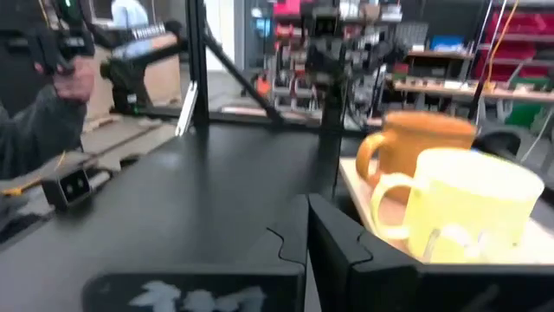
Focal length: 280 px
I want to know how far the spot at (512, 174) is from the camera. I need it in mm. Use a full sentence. The depth of the spot at (512, 174) is 218mm.
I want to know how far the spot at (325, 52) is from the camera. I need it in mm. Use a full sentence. The depth of the spot at (325, 52) is 505mm.
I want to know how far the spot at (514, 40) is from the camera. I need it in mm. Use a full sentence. The depth of the spot at (514, 40) is 3189mm.
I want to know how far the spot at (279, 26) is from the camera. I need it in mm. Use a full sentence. The depth of the spot at (279, 26) is 2210mm.
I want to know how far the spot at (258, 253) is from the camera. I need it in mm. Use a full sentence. The depth of the spot at (258, 253) is 62mm.
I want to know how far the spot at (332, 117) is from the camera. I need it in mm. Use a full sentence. The depth of the spot at (332, 117) is 712mm.
